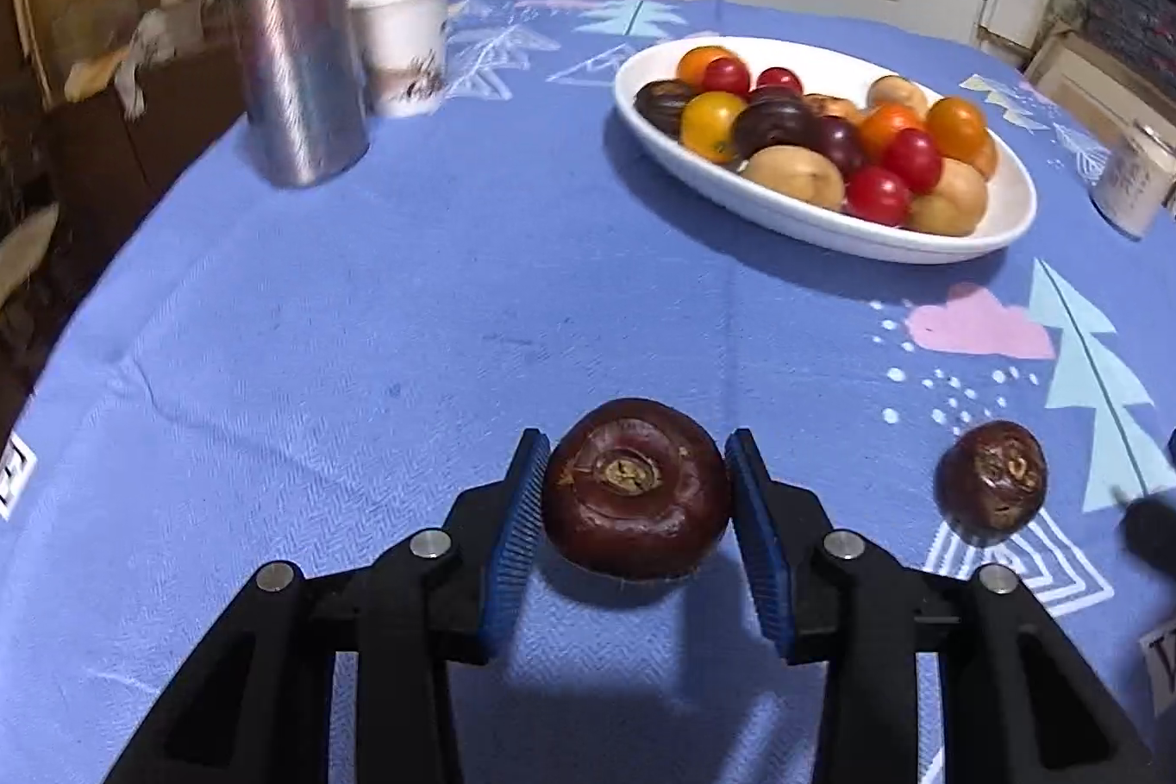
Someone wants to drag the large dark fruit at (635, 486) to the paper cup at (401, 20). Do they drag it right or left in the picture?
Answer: Left.
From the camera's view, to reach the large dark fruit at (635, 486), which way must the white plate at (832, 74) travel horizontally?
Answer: Left.
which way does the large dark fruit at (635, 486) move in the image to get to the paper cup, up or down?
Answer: Up.
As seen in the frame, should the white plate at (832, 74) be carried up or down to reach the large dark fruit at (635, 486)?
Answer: Down.
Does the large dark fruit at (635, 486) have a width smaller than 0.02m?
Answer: Nope.
